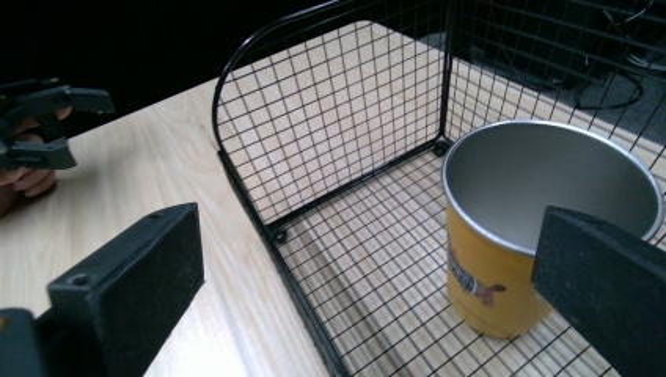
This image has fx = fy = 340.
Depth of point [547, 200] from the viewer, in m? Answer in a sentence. The range from the camera to point [547, 200] is 0.199 m.
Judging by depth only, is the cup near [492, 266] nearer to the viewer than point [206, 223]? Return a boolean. True
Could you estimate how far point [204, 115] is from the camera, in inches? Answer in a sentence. The estimated depth of point [204, 115] from the camera is 18.2 in.
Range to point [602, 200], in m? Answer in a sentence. The depth of point [602, 200] is 0.167 m.
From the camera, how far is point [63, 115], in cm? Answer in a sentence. Point [63, 115] sits 37.2 cm from the camera.
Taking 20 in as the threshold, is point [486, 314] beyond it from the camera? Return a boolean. False
